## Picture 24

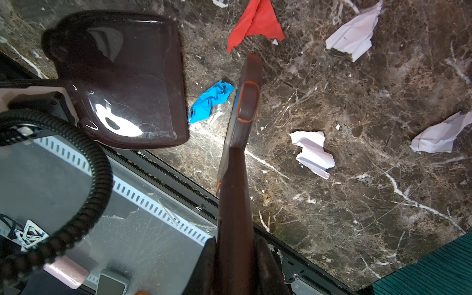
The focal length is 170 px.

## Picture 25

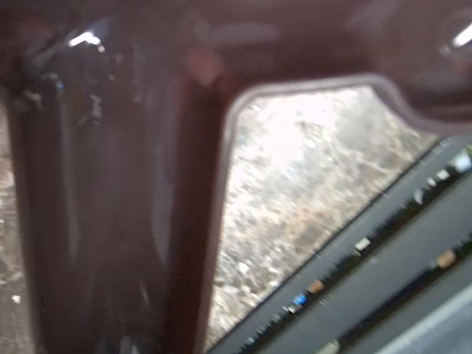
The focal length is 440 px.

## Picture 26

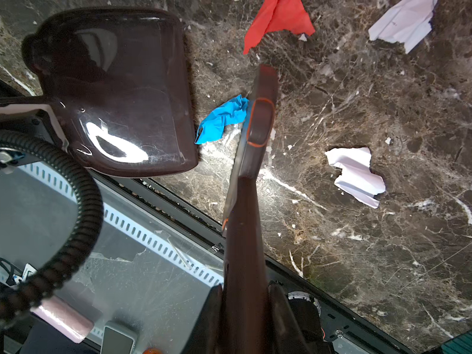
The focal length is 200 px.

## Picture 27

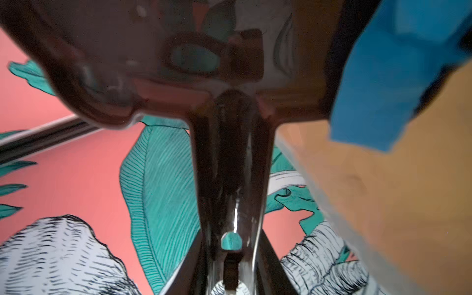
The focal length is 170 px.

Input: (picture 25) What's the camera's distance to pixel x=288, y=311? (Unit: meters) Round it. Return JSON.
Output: {"answer_m": 0.25}
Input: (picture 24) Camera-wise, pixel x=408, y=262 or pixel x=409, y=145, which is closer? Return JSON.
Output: {"answer": "pixel x=409, y=145"}
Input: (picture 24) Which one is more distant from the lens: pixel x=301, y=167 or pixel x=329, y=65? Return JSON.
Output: {"answer": "pixel x=301, y=167"}
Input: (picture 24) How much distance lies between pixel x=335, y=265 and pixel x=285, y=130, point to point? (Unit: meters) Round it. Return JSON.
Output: {"answer_m": 0.31}
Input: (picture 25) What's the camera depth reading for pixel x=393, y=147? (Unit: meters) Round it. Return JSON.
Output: {"answer_m": 0.21}
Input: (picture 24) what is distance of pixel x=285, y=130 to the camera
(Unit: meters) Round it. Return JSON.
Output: {"answer_m": 0.27}
